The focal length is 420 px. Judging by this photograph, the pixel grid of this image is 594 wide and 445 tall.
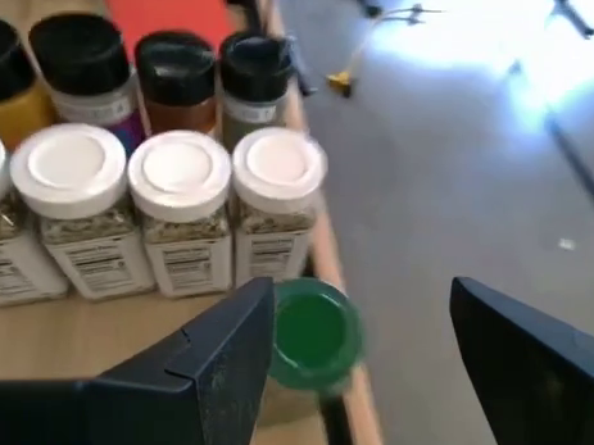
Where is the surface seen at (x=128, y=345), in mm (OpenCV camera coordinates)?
(-98, 72, 250)

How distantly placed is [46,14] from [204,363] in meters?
0.538

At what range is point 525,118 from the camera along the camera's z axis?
70.22 inches

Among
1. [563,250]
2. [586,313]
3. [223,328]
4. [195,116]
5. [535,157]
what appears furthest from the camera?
[535,157]

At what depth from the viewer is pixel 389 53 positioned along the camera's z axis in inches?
75.18

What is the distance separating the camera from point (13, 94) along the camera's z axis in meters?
0.221

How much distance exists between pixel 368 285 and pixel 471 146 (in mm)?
800

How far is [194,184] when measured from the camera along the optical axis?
0.613 feet

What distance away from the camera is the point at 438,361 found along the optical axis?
1129mm

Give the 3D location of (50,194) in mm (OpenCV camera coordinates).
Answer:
(-100, -11, 176)

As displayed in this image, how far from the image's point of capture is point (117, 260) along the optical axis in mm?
221

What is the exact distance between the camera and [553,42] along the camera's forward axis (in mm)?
2196

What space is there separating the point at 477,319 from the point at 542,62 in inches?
97.49

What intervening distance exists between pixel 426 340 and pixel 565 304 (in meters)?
0.516

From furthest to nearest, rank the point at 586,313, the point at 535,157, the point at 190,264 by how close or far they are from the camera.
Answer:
the point at 535,157 → the point at 586,313 → the point at 190,264

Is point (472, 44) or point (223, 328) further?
point (472, 44)

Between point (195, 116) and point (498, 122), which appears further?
point (498, 122)

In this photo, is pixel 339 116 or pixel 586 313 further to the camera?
pixel 339 116

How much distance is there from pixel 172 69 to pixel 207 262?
10.5 centimetres

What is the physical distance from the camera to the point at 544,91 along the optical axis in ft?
6.300

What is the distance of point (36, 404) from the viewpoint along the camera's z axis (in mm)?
37

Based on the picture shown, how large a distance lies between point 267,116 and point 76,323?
16.9cm

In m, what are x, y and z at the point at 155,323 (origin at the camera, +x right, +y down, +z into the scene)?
(-0.085, 0.061, 0.259)
